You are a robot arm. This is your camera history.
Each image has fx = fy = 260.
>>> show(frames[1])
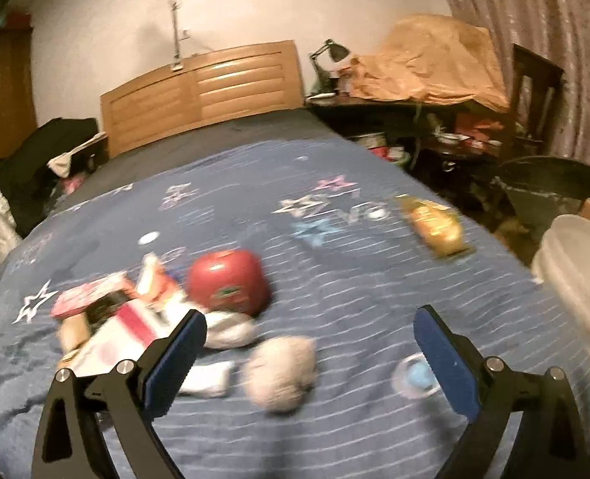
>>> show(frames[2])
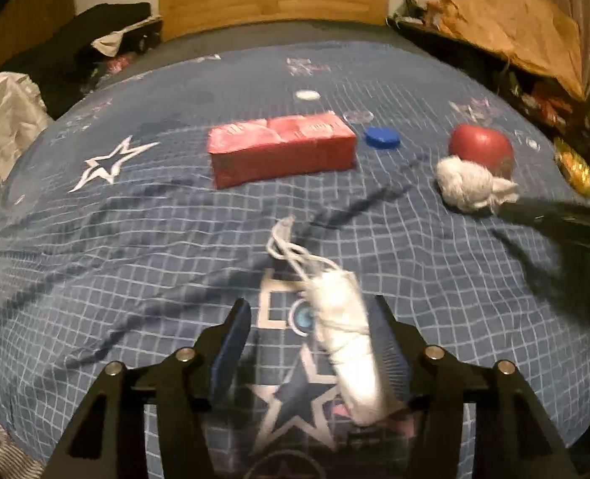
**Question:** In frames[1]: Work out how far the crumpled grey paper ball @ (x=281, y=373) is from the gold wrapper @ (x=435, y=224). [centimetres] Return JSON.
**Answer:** {"value_cm": 23.1}

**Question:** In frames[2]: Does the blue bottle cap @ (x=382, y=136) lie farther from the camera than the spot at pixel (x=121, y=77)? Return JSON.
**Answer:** {"value": false}

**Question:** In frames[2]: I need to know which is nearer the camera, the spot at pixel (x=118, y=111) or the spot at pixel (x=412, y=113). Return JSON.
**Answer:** {"value": "spot at pixel (x=412, y=113)"}

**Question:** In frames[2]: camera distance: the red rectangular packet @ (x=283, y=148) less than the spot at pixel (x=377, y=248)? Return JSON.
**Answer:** {"value": false}

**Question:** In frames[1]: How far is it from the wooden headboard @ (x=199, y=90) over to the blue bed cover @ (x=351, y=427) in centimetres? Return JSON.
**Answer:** {"value_cm": 189.5}

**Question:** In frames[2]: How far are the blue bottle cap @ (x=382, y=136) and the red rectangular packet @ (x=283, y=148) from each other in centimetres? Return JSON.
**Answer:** {"value_cm": 11.9}

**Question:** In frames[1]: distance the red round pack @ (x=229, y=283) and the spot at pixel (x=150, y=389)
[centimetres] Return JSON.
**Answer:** {"value_cm": 16.7}

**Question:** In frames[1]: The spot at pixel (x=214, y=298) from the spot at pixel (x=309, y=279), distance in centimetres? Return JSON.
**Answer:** {"value_cm": 10.2}

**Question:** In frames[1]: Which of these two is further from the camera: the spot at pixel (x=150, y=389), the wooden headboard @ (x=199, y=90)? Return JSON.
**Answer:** {"value": "wooden headboard @ (x=199, y=90)"}

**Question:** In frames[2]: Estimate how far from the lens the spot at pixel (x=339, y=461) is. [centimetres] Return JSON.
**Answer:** {"value_cm": 9.1}

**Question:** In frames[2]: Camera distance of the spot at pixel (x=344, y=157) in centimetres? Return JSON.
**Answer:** {"value_cm": 22.7}

